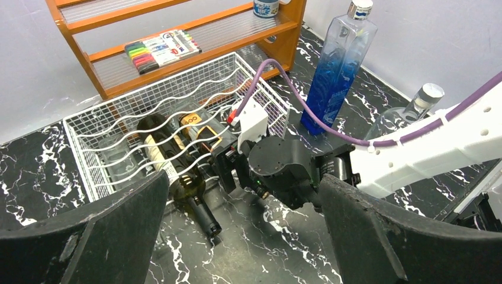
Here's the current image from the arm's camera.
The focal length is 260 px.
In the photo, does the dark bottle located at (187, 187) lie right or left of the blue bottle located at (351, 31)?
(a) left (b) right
(a) left
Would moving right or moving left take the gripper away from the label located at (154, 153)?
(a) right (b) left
(a) right
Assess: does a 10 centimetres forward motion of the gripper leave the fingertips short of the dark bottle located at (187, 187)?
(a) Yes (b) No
(a) Yes
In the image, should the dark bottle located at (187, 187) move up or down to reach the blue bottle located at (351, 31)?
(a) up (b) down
(a) up
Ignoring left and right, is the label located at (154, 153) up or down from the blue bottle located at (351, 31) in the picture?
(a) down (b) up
(a) down
